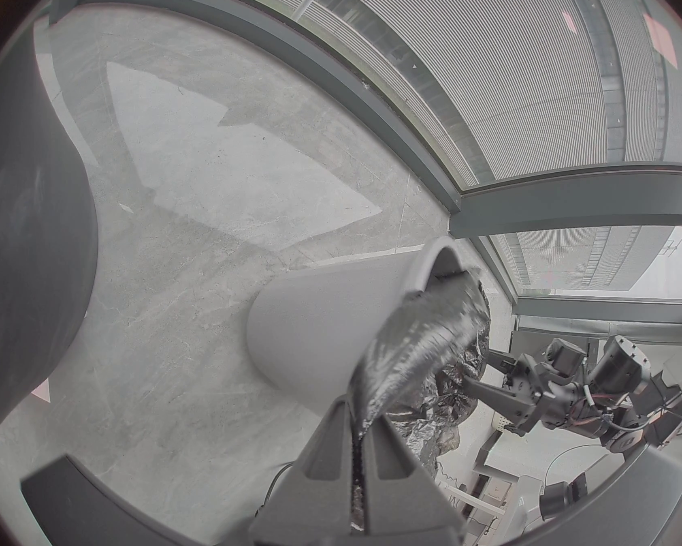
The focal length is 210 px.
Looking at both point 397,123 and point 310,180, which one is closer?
point 310,180

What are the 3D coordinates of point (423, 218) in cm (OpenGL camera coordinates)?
(24.5, 16.8, -60.0)

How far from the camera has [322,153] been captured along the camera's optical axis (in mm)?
392

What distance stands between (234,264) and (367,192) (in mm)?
323

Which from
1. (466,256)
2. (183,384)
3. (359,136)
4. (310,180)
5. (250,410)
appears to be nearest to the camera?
(183,384)

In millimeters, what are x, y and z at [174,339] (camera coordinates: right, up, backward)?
(-229, -86, -236)

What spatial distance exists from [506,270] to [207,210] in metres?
1.55

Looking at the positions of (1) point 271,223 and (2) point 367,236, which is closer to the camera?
(1) point 271,223

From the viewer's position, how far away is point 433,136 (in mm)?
526

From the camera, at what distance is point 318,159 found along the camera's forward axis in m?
0.39

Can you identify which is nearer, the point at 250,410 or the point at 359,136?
the point at 250,410

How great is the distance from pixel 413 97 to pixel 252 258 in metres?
0.55

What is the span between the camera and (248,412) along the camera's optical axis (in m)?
0.29

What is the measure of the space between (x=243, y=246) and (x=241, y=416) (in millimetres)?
273

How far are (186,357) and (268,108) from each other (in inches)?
16.99

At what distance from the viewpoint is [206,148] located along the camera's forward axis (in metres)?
0.27

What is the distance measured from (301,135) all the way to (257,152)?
0.10 metres

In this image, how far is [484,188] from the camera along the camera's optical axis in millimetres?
625

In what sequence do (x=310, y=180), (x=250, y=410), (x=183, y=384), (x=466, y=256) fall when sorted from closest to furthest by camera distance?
(x=183, y=384)
(x=250, y=410)
(x=310, y=180)
(x=466, y=256)

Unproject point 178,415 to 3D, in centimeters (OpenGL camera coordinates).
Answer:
(-24.3, -20.3, -22.3)

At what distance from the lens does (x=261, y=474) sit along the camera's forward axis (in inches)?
11.11

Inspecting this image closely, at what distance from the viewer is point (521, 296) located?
148.7 centimetres

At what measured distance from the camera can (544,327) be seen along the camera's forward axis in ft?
4.68
